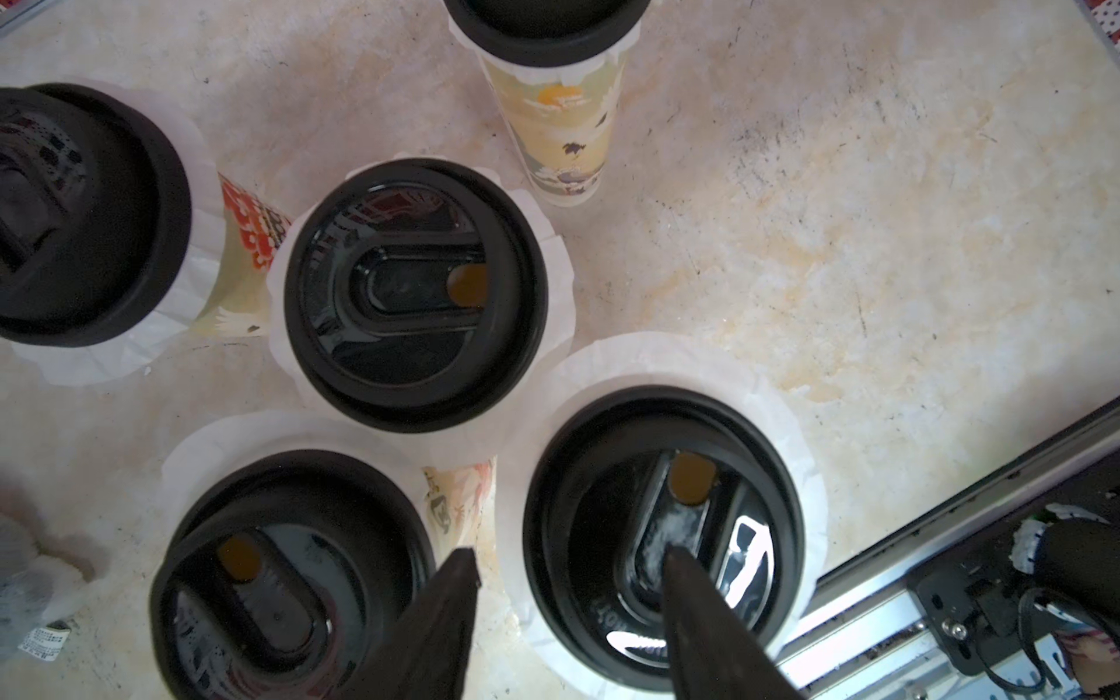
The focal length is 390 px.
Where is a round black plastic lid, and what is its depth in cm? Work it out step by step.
Position in the image: (659, 470)
Endpoints: (533, 593), (786, 472)
Apparent span = √((786 - 533)² + (593 - 472)²) = 280 px
Real span ≈ 8.7 cm
Distance = focal length × real span / apparent span = 390 × 8.7 / 280 = 12.1 cm
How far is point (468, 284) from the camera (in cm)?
12.5
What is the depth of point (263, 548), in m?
0.119
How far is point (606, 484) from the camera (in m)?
0.118
